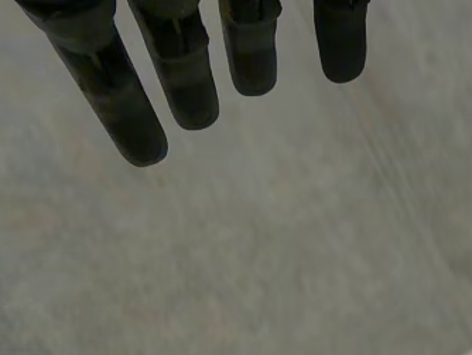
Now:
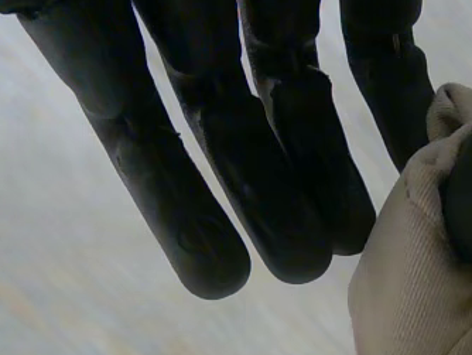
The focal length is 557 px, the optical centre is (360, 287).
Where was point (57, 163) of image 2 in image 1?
out of view
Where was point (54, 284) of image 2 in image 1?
[0, 30]
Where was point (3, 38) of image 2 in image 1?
out of view
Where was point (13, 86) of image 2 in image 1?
out of view
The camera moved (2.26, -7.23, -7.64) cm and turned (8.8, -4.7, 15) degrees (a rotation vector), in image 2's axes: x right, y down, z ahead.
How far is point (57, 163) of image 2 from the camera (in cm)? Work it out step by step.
Same point in image 1: out of view, so can't triangulate
Depth by eye: about 70.7 cm
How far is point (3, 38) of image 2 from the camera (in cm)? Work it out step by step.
Same point in image 1: out of view, so can't triangulate
Depth by eye: about 70.9 cm
